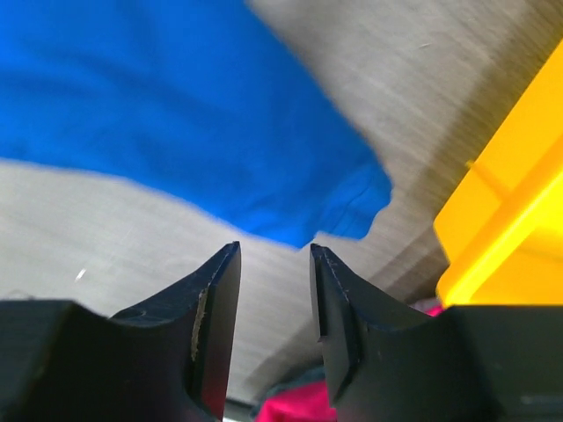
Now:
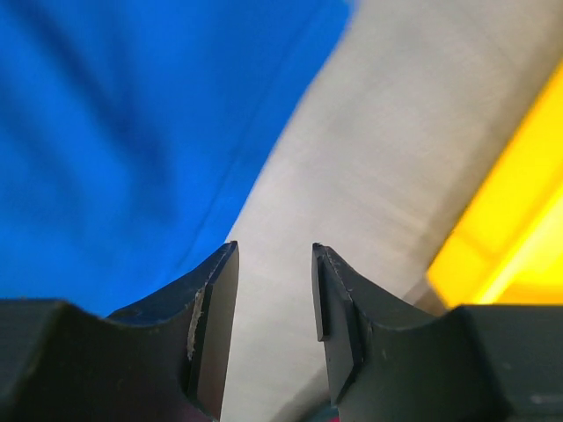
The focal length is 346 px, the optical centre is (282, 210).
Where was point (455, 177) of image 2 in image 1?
[474, 83]
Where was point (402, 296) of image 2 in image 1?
[400, 251]
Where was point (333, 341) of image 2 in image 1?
on the gripper
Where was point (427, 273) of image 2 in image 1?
[434, 222]
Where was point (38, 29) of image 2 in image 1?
out of view
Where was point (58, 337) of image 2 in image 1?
on the gripper
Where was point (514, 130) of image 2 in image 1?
out of view
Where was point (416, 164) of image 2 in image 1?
[411, 61]
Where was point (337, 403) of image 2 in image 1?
on the gripper
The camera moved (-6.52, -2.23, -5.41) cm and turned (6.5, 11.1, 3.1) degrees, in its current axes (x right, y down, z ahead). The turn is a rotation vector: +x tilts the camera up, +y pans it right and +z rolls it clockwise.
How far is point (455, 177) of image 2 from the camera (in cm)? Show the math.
Match in image 1: (474, 83)
Lens distortion: small
With the camera's turn undone = (474, 83) rotated by (-6.5, -11.1, -3.1) degrees = (384, 127)
Disparity in x = 384 - 455 = -71 px
Pixels from centre = 384 - 282 = 102 px
Depth = (focal length * move right - pixels from centre * move ahead) / disparity = (346 * (-6.52) - 102 * (-5.41)) / (-71) = (-2255.92 - (-551.82)) / (-71) = -1704.1 / (-71) = 24.0 cm
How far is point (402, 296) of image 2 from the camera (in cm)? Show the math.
Match in image 1: (400, 251)
Lens distortion: small
With the camera's turn undone = (400, 251) rotated by (-6.5, -11.1, -3.1) degrees = (333, 284)
Disparity in x = 333 - 402 = -69 px
Pixels from centre = 333 - 282 = 51 px
Depth = (focal length * move right - pixels from centre * move ahead) / disparity = (346 * (-6.52) - 51 * (-5.41)) / (-69) = (-2255.92 - (-275.91)) / (-69) = -1980.01 / (-69) = 28.7 cm
